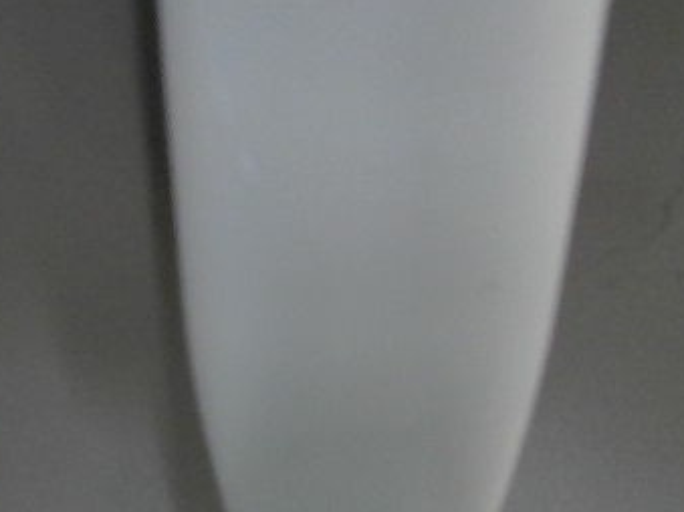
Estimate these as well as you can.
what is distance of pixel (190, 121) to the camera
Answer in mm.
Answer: 133
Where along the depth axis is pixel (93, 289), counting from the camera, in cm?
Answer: 15
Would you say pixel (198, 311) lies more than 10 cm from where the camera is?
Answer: Yep
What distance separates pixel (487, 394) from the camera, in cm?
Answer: 15
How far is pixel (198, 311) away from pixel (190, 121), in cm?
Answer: 3
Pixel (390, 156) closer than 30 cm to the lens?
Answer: Yep
